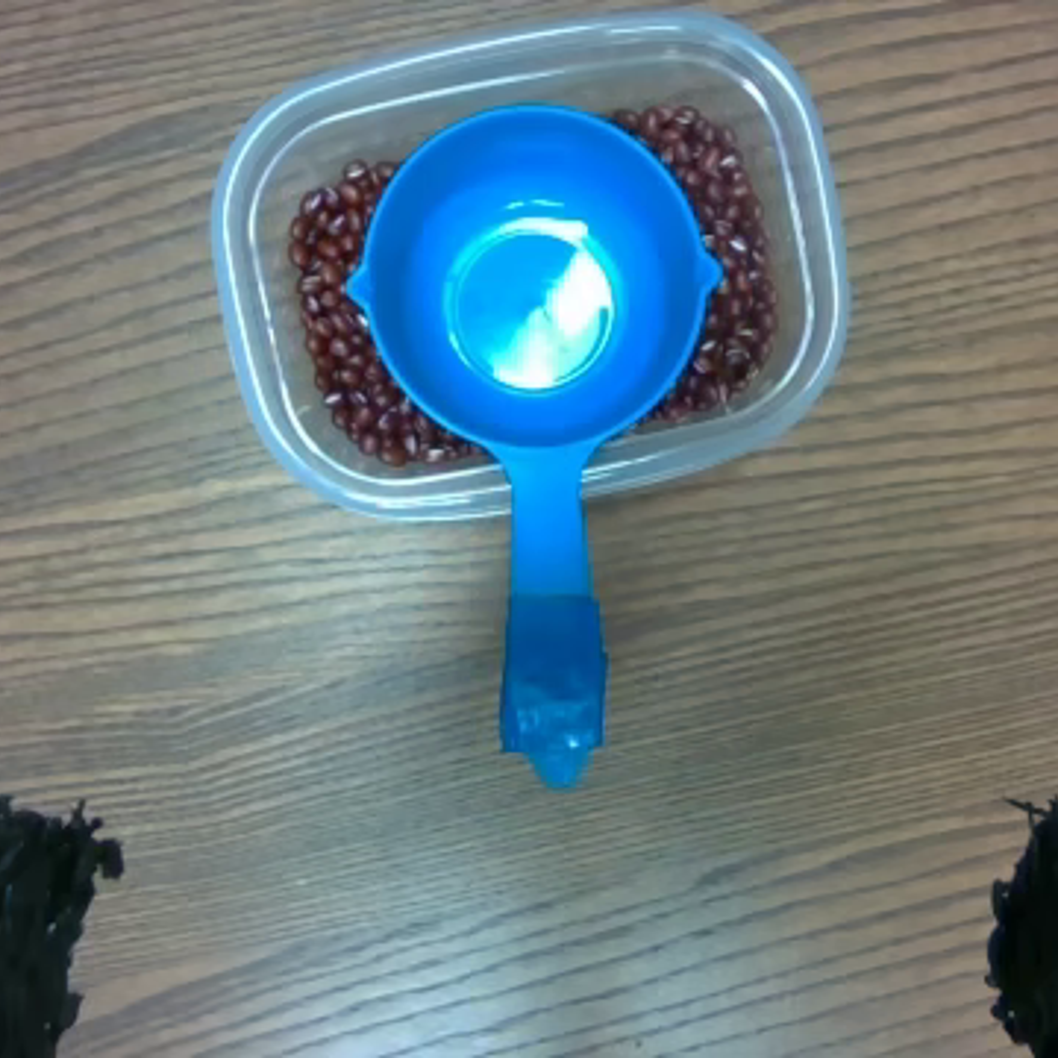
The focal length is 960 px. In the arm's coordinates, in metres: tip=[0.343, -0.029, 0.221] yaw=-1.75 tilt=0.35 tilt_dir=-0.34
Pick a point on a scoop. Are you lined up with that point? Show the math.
Scoop: pixel (533, 351)
Where the gripper would land: (524, 612)
Gap right in the picture ≈ 0.003 m
Gap up in the picture ≈ 0.070 m
Picture right, in the arm's axes = (cos(yaw), sin(yaw)) = (cos(-1.75), sin(-1.75)) = (-0.178, -0.984)
Picture up, in the arm's axes = (-sin(yaw), cos(yaw)) = (0.984, -0.178)
Move = gap right · picture right + gap up · picture up = 0.003 · (-0.178, -0.984) + 0.070 · (0.984, -0.178) = (0.068, -0.015) m
Goal = tip + move = (0.343, -0.029) + (0.068, -0.015) = (0.411, -0.044) m
Distance to move = √(0.068² + (-0.015)²) = 0.070 m
Lined up (within 0.02 m)? 0.070 ≥ 0.02, so no
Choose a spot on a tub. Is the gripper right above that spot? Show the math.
Tub: pixel (812, 265)
Where the gripper would land: (524, 612)
Gap right in the picture ≈ 0.074 m
Gap up in the picture ≈ 0.089 m
Picture right, in the arm's axes = (cos(yaw), sin(yaw)) = (cos(-1.75), sin(-1.75)) = (-0.178, -0.984)
Picture up, in the arm's axes = (-sin(yaw), cos(yaw)) = (0.984, -0.178)
Move = gap right · picture right + gap up · picture up = 0.074 · (-0.178, -0.984) + 0.089 · (0.984, -0.178) = (0.074, -0.089) m
Goal = tip + move = (0.343, -0.029) + (0.074, -0.089) = (0.417, -0.118) m
Distance to move = √(0.074² + (-0.089)²) = 0.116 m
Lined up (within 0.02 m)? 0.116 ≥ 0.02, so no
